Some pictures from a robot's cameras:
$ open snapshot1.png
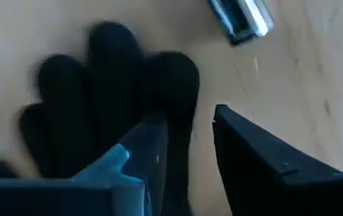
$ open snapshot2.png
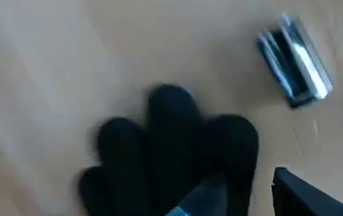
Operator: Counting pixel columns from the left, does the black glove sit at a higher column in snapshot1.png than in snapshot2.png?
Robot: no
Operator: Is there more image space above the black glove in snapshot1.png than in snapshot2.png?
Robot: no
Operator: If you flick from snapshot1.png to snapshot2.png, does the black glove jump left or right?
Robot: right
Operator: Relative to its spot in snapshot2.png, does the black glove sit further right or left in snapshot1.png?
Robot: left
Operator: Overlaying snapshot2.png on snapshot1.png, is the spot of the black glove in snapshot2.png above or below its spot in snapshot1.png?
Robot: below
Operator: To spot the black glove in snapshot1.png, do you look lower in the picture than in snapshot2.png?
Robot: no
